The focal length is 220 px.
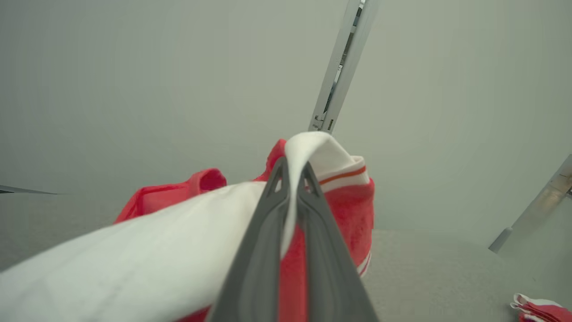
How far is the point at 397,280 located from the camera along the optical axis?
343 millimetres

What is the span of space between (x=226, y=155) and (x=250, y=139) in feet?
0.30

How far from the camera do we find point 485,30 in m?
0.58

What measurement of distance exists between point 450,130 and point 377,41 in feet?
1.31

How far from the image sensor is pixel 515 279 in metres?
0.44

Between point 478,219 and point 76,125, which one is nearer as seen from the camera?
point 76,125

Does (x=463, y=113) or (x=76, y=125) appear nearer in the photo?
(x=76, y=125)

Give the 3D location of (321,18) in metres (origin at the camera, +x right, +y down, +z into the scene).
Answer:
(0.092, -0.343, 0.544)

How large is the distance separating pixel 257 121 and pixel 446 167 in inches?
27.47

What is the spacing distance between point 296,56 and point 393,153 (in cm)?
45.7

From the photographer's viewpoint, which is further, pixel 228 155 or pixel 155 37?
pixel 228 155

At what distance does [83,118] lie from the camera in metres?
0.58

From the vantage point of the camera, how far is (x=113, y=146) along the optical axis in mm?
626

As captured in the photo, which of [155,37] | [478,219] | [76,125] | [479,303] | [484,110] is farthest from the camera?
[478,219]

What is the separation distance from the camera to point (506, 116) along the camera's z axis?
704mm

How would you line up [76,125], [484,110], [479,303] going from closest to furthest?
1. [479,303]
2. [76,125]
3. [484,110]

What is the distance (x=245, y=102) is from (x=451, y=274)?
60.4 centimetres

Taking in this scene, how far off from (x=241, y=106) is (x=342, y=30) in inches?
13.20

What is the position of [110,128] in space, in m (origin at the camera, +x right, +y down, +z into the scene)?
(-0.494, -0.071, 0.603)

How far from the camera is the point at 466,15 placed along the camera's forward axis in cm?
56.5

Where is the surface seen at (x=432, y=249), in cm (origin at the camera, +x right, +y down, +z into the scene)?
(31.5, 20.4, 45.4)

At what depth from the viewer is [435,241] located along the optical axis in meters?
0.48

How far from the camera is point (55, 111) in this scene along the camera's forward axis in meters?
0.56
